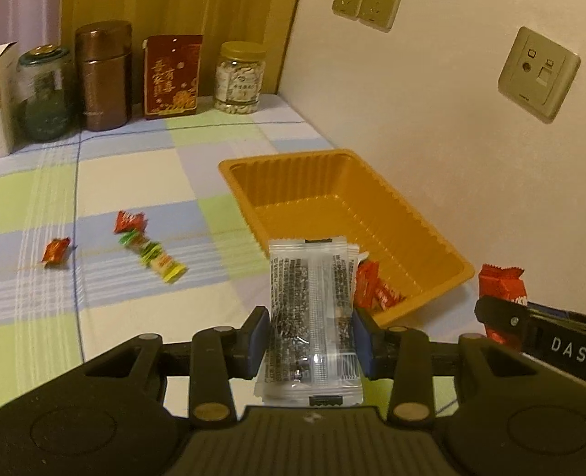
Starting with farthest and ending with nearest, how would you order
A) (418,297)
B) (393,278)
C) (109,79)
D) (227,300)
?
(109,79) > (393,278) > (227,300) > (418,297)

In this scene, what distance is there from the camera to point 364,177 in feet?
1.55

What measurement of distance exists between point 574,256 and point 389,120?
342mm

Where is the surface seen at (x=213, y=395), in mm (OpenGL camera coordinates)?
(-18, -34, -68)

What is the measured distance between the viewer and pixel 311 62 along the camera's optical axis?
0.65 meters

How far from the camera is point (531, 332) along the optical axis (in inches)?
5.34

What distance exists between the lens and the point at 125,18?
49.7cm

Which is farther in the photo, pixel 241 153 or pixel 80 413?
pixel 241 153

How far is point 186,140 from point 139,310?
0.35 metres

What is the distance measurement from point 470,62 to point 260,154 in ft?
1.20

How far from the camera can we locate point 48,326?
27.2cm

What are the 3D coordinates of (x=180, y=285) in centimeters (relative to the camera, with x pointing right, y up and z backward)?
(-11.9, -5.0, -34.7)

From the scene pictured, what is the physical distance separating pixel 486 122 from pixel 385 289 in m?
0.24

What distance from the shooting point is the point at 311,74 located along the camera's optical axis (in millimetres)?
656

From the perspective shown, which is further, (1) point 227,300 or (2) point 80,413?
(1) point 227,300

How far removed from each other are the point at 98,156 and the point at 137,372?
52.8 centimetres

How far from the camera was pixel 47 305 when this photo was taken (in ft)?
0.94

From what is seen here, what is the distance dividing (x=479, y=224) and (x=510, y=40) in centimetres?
24.3

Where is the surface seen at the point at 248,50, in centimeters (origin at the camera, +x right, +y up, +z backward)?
(-9.1, 36.9, -59.9)

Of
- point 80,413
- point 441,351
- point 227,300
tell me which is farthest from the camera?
point 227,300

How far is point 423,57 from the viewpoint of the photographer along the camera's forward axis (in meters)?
0.41

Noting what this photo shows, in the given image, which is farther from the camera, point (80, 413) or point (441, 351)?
point (441, 351)

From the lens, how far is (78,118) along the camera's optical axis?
53.5 cm
